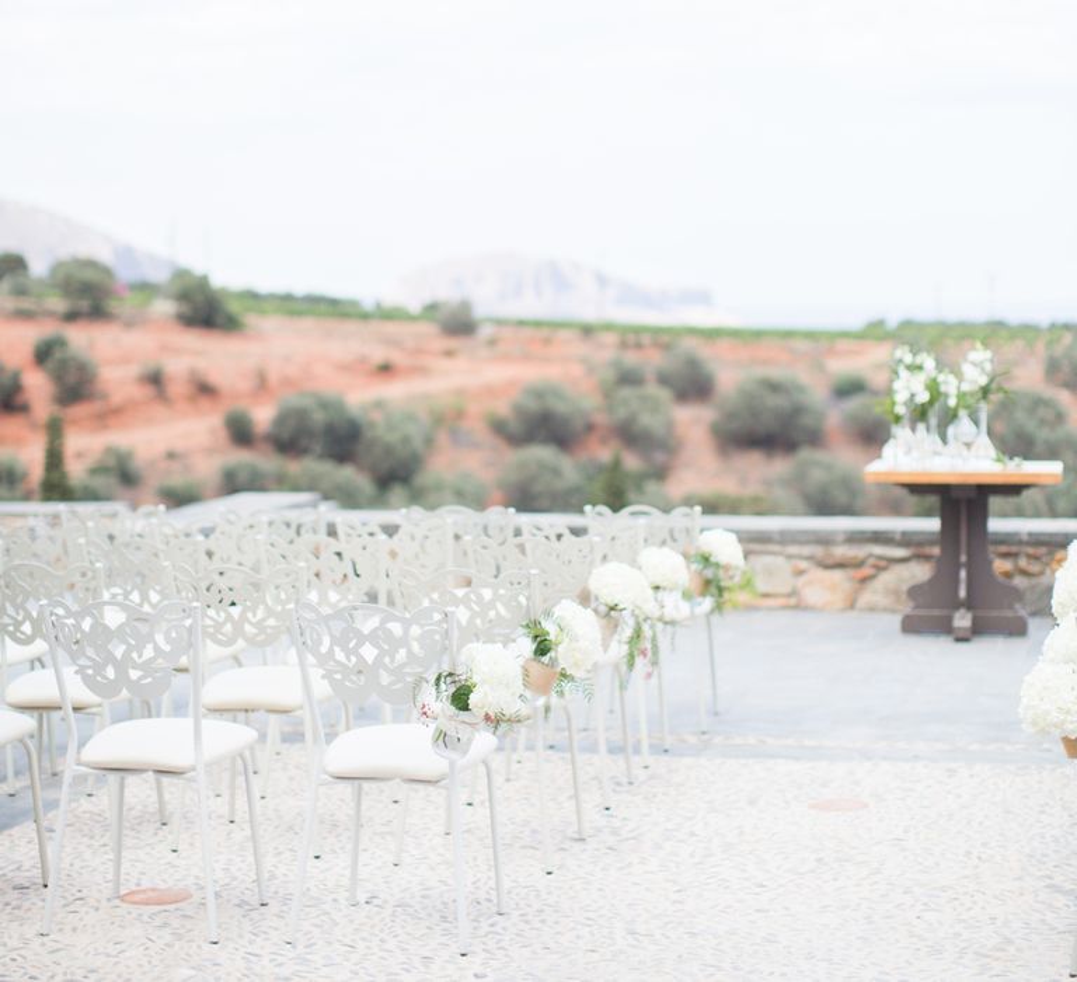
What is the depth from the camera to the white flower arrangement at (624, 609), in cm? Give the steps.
Edge pixels: (608, 561), (646, 661)
Actual size across the line of sight ≈ 32.2 cm
Size in pixels = √((646 − 608)² + (661 − 561)²) = 107 px
Focal length ≈ 1580 px
Depth = focal length × actual size ÷ size in pixels = 1580 × 32.2 ÷ 107 = 475.5 cm
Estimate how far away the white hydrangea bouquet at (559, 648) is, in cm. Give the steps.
Edge pixels: (562, 600), (562, 693)
Actual size across the line of sight ≈ 24.0 cm
Size in pixels = 693 − 600 = 93 px
Depth = focal length × actual size ÷ size in pixels = 1580 × 24.0 ÷ 93 = 407.7 cm
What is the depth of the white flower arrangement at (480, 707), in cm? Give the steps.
Edge pixels: (469, 644), (469, 751)
Actual size across the line of sight ≈ 24.4 cm
Size in pixels = 751 − 644 = 107 px
Depth = focal length × actual size ÷ size in pixels = 1580 × 24.4 ÷ 107 = 360.3 cm
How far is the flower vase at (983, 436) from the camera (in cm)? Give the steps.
Edge pixels: (982, 402), (994, 461)
Actual size across the line of sight ≈ 29.9 cm
Size in pixels = √((994 − 982)² + (461 − 402)²) = 60 px
Depth = focal length × actual size ÷ size in pixels = 1580 × 29.9 ÷ 60 = 787.4 cm
